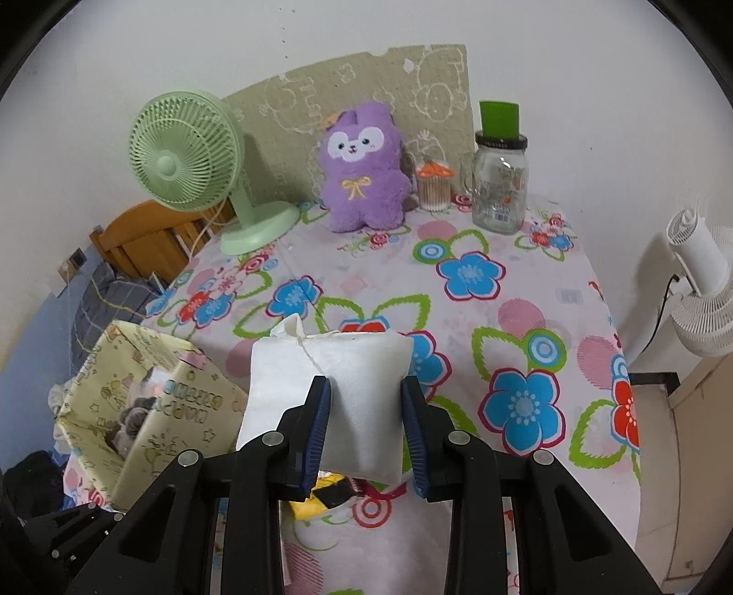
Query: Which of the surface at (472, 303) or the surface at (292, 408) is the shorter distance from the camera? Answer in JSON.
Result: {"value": "surface at (292, 408)"}
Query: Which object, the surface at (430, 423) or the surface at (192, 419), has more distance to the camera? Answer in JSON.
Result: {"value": "surface at (192, 419)"}
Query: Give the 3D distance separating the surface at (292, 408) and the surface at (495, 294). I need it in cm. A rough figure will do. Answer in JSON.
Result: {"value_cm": 26}
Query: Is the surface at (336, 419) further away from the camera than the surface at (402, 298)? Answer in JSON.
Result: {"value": false}
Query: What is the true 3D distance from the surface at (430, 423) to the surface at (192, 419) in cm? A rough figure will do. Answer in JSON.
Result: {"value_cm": 19}
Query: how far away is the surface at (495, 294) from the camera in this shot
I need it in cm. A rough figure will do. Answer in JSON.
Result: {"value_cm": 29}
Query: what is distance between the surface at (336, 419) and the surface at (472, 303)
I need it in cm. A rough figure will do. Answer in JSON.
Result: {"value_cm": 22}
